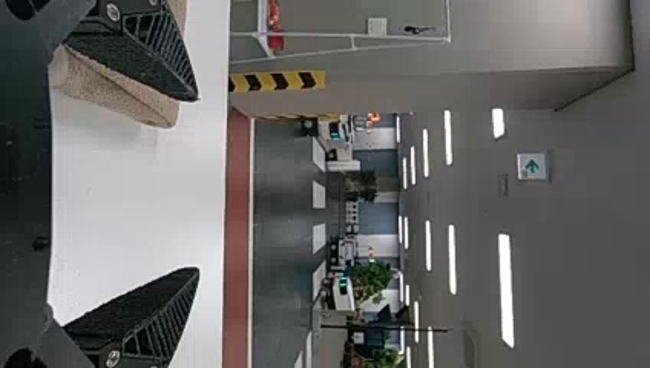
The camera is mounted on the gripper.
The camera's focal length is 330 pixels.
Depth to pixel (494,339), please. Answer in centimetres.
428.6

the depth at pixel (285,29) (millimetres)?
2292

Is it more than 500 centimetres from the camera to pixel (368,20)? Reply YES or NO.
NO.

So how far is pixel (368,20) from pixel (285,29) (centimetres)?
56.9

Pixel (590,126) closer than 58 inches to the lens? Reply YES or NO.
NO.

